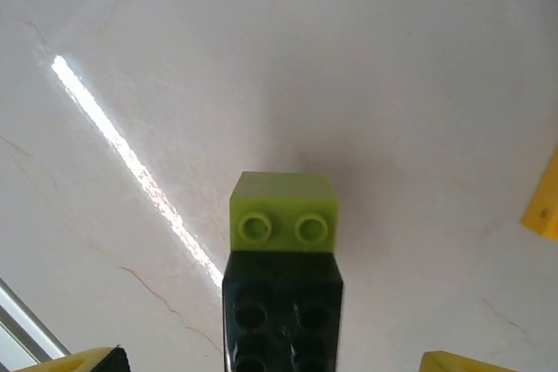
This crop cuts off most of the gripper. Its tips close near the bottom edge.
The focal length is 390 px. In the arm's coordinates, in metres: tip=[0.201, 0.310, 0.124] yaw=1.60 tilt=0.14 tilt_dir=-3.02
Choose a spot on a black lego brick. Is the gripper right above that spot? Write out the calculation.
Black lego brick: pixel (280, 295)
Going straight down, the gripper lands at: (272, 342)
Gap right in the image: about 0.002 m
Gap up in the image: about 0.014 m
Image right, in the arm's axes = (cos(yaw), sin(yaw)) = (cos(1.60), sin(1.60)) = (-0.029, 1.000)
Image up, in the arm's axes = (-sin(yaw), cos(yaw)) = (-1.000, -0.029)
Move = gap right * image right + gap up * image up = 0.002 * (-0.029, 1.000) + 0.014 * (-1.000, -0.029) = (-0.014, 0.002) m
New position = tip + move = (0.201, 0.310) + (-0.014, 0.002) = (0.187, 0.312) m
Length of the move = sqrt((-0.014)^2 + 0.002^2) = 0.014 m
Lined up (within 0.02 m)? 0.014 < 0.02, so yes
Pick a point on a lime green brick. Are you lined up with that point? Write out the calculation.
Lime green brick: pixel (280, 212)
Going straight down, the gripper lands at: (272, 342)
Gap right in the image: about 0.002 m
Gap up in the image: about 0.030 m
Image right, in the arm's axes = (cos(yaw), sin(yaw)) = (cos(1.60), sin(1.60)) = (-0.029, 1.000)
Image up, in the arm's axes = (-sin(yaw), cos(yaw)) = (-1.000, -0.029)
Move = gap right * image right + gap up * image up = 0.002 * (-0.029, 1.000) + 0.030 * (-1.000, -0.029) = (-0.030, 0.001) m
New position = tip + move = (0.201, 0.310) + (-0.030, 0.001) = (0.171, 0.311) m
Length of the move = sqrt((-0.030)^2 + 0.001^2) = 0.030 m
Lined up (within 0.02 m)? 0.030 >= 0.02, so no
